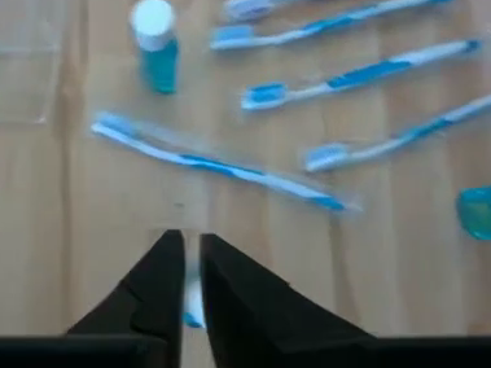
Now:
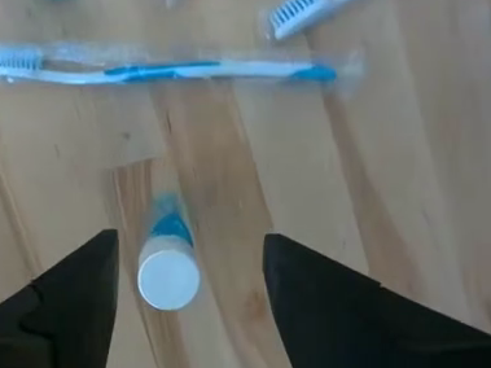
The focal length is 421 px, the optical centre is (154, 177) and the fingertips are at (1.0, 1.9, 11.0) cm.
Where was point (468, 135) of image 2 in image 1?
[426, 280]
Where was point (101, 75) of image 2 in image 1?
[177, 157]
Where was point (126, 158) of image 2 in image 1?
[173, 221]
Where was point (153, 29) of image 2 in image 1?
[223, 136]
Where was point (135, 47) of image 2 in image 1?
[208, 145]
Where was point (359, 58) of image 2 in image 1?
[361, 201]
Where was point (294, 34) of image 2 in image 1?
[319, 171]
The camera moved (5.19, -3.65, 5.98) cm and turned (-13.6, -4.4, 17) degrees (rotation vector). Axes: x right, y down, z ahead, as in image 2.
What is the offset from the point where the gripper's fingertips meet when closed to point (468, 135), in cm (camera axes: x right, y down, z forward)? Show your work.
Match in image 1: (426, 280)
Lens distortion: small
With the camera's turn undone = (426, 280) rotated by (13.6, 4.4, -17) degrees = (476, 90)
Shift in y = 90 − 135 = -45 px
Pixels from centre = 90 − 177 = -87 px
Depth = (focal length × move down − pixels from centre × move ahead) / shift = (421 × (-3.65) − (-87) × 5.98) / (-45) = (-1536.65 − (-520.26)) / (-45) = -1016.39 / (-45) = 22.6 cm
Right of the camera ≈ 17.1 cm
Down from the camera ≈ -2.3 cm
From the fingertips = (right, down, depth) − fingertips = (17.1, -2.3, 22.6) − (1.0, 1.9, 11.0) = (16.1, -4.2, 11.6) cm
Would closing now pinch that exact spot? no
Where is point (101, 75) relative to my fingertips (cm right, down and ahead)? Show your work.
Match in image 1: (177, 157)
Lens distortion: small
With the camera's turn undone = (177, 157) rotated by (13.6, 4.4, -17) degrees = (188, 43)
Shift in x = 188 − 101 = 87 px
Pixels from centre = 188 − 154 = 34 px
Depth = (focal length × move right − pixels from centre × move ahead) / shift = (421 × 5.19 − 34 × 5.98) / 87 = (2184.99 − 203.32) / 87 = 1981.67 / 87 = 22.8 cm
Right of the camera = (x − centre x) × depth / focal length = (101 − 154) × 22.8 / 421 = -2.9 cm
Down from the camera = (y − centre y) × depth / focal length = (75 − 177) × 22.8 / 421 = -5.5 cm
From the fingertips = (right, down, depth) − fingertips = (-2.9, -5.5, 22.8) − (1.0, 1.9, 11.0) = (-3.9, -7.4, 11.8) cm
Would closing now pinch that exact spot? no
